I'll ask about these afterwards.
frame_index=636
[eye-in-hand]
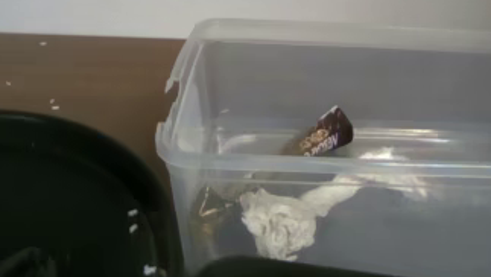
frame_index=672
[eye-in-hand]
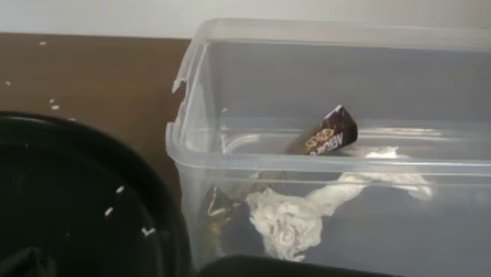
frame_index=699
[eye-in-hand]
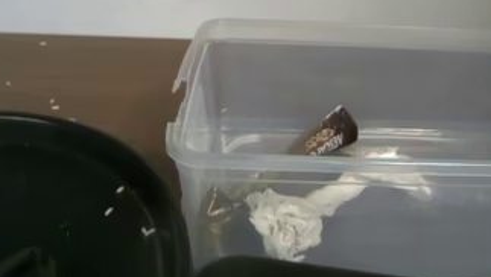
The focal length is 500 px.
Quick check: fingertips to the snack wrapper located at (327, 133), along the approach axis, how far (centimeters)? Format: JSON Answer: {"result_cm": 27.1}
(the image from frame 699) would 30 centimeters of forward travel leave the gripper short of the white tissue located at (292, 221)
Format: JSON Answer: {"result": false}
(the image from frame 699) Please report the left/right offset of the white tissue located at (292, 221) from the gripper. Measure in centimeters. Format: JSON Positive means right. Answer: {"right_cm": 0.2}
